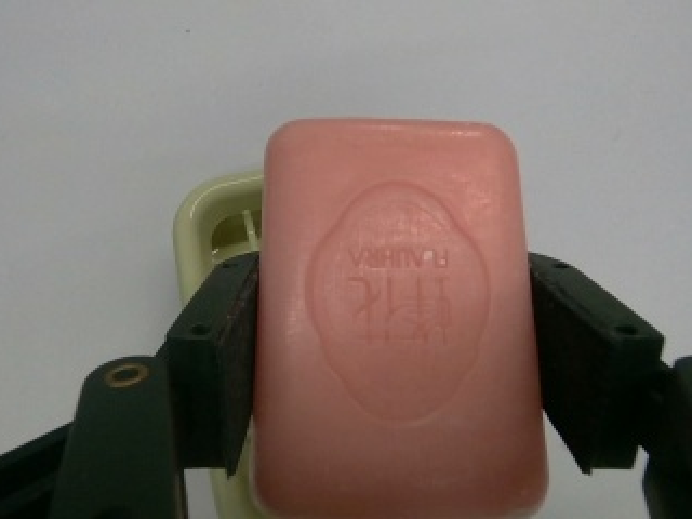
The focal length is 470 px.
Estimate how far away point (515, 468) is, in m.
0.07
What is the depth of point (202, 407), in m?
0.07
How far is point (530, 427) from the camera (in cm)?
7.3
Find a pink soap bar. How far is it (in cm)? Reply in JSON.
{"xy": [398, 420], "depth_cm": 7.0}
